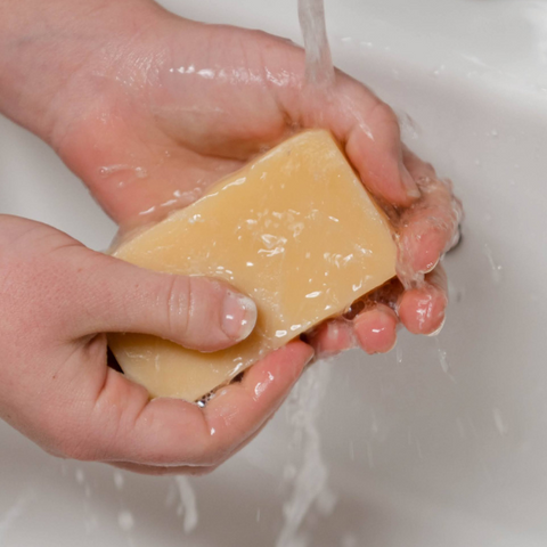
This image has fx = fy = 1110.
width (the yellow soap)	5.2cm
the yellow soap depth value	34.1cm
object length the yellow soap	9.3cm
